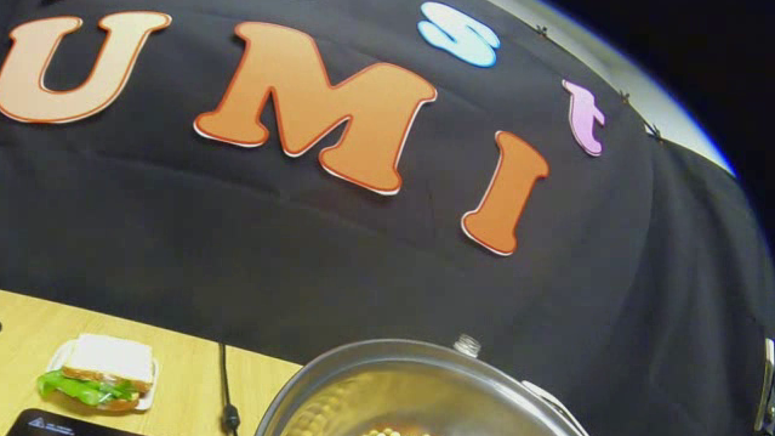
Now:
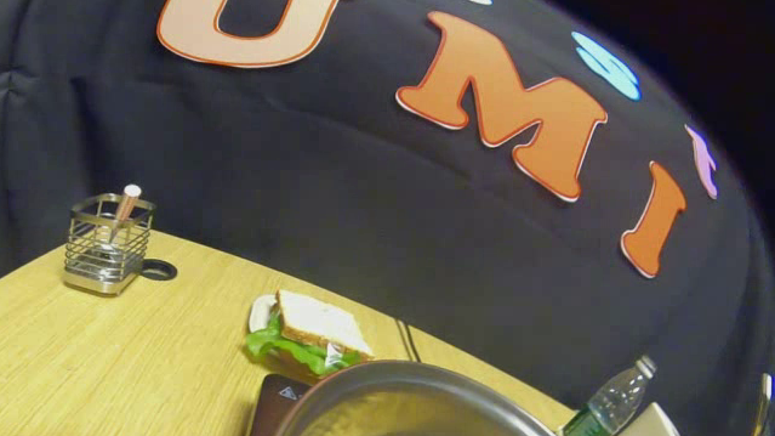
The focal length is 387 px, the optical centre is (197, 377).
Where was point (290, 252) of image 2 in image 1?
[116, 293]
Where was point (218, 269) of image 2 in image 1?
[43, 319]
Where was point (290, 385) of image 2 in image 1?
[50, 415]
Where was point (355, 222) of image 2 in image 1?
[170, 257]
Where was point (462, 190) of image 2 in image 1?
[271, 206]
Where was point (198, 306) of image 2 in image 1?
[12, 356]
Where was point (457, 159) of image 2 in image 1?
[262, 176]
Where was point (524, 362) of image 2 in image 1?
hidden
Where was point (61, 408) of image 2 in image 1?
out of view
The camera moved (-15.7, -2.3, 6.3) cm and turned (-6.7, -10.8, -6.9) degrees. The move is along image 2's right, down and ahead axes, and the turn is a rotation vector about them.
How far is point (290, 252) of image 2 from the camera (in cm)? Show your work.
Match in image 1: (116, 293)
Lens distortion: too large to triangulate
Depth by eye ≈ 63.8 cm
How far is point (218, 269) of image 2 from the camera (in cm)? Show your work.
Match in image 1: (43, 319)
Lens distortion: too large to triangulate
Depth by eye ≈ 59.3 cm
